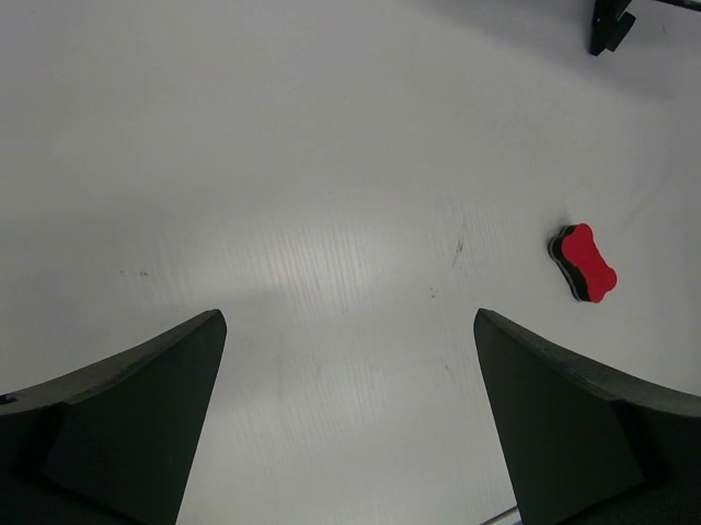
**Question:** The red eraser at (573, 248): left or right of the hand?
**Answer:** Pretty sure it's right.

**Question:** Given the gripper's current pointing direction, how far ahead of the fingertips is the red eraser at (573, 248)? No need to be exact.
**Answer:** 17 centimetres from the fingertips.

